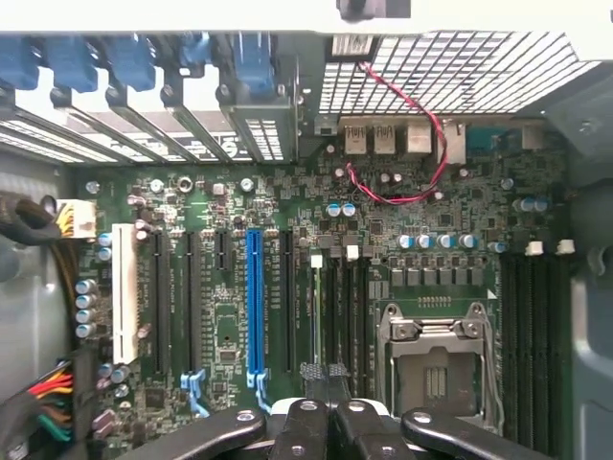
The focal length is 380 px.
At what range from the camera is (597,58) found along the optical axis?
0.11 metres

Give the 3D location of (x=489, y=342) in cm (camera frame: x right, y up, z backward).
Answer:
(12.1, -7.1, -24.6)

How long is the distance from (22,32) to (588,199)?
0.941 feet

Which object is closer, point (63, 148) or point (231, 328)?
point (63, 148)

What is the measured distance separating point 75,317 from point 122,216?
7.2 centimetres

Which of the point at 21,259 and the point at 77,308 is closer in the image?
the point at 21,259

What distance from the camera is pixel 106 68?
0.437 ft

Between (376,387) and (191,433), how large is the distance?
0.19 meters

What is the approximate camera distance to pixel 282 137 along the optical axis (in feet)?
0.59

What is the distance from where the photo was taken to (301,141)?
242 millimetres

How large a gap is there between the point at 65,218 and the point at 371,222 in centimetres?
18.5

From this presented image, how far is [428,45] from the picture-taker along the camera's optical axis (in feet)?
0.44

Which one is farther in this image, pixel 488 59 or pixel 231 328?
pixel 231 328

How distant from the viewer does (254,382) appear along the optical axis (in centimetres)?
23.4

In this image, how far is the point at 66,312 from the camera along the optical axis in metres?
0.24

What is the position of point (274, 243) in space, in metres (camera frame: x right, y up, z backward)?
(-0.020, -0.006, -0.247)

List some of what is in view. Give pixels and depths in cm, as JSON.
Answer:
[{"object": "processor socket", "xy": [436, 358], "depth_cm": 24.4}, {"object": "ram", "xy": [318, 307], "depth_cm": 22.7}, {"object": "white latch", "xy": [316, 261], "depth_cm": 22.7}]

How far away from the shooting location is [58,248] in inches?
9.08
